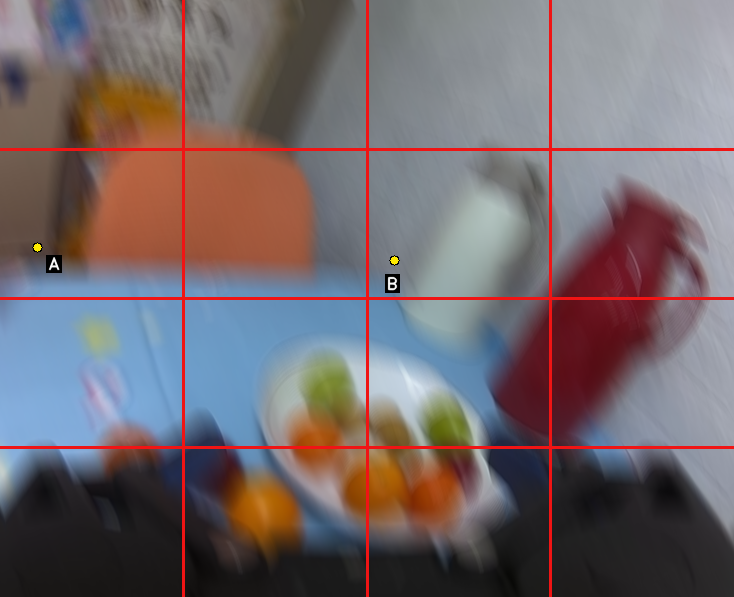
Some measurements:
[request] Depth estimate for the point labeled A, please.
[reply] ~56.8 centimeters
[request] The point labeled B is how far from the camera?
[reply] ~74.3 centimeters
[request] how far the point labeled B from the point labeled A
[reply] ~68.5 centimeters
